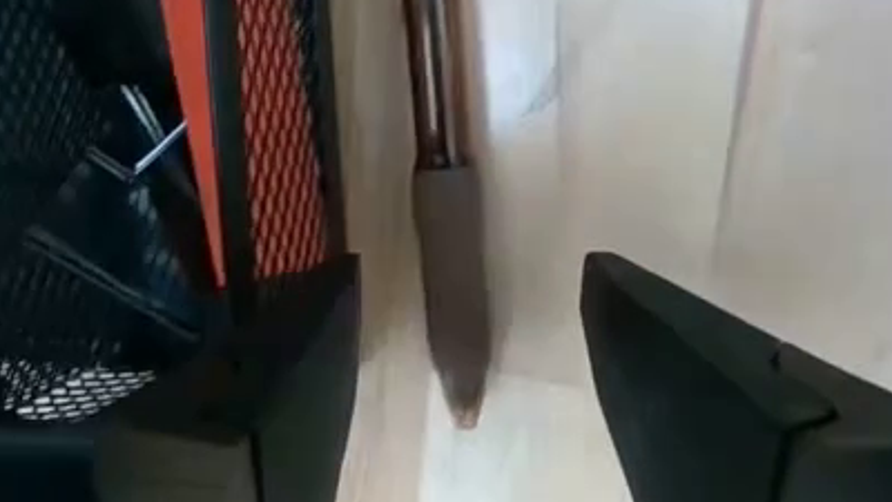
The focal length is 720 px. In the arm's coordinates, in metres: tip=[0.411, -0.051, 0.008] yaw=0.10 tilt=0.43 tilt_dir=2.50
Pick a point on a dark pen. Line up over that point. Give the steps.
Dark pen: at (440, 201)
Where the gripper would land: (492, 274)
Gap right in the picture ~ -0.009 m
Gap up in the picture ~ 0.012 m
Picture right, in the arm's axes = (cos(yaw), sin(yaw)) = (cos(0.10), sin(0.10)) = (0.995, 0.100)
Picture up, in the arm's axes = (-sin(yaw), cos(yaw)) = (-0.100, 0.995)
Move = gap right * picture right + gap up * picture up = -0.009 * (0.995, 0.100) + 0.012 * (-0.100, 0.995) = (-0.010, 0.011) m
Goal = tip + move = (0.411, -0.051) + (-0.010, 0.011) = (0.401, -0.040) m
Distance to move = sqrt((-0.010)**2 + 0.011**2) = 0.015 m
Lined up before the move (within 0.02 m)? 0.015 < 0.02, so yes
